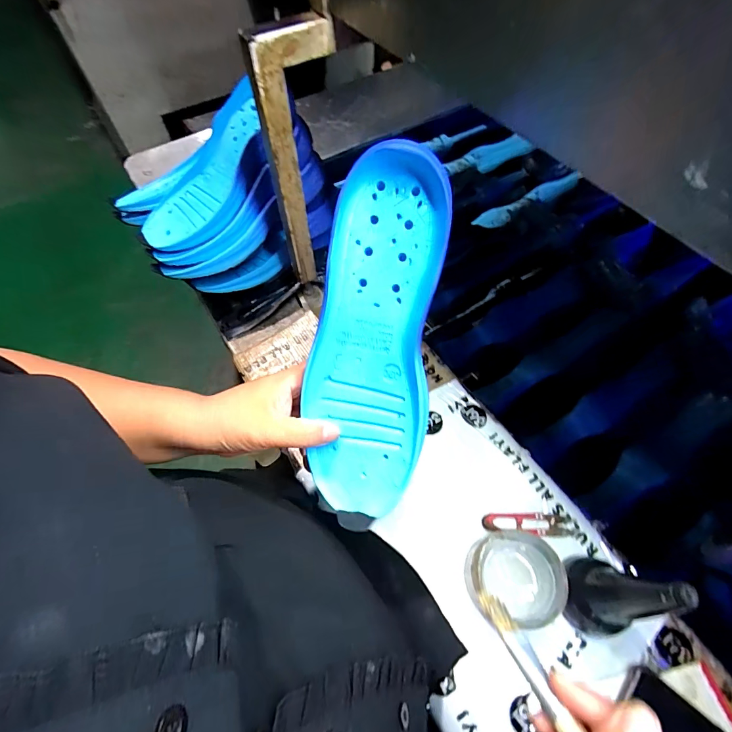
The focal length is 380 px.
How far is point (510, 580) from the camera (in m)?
0.35
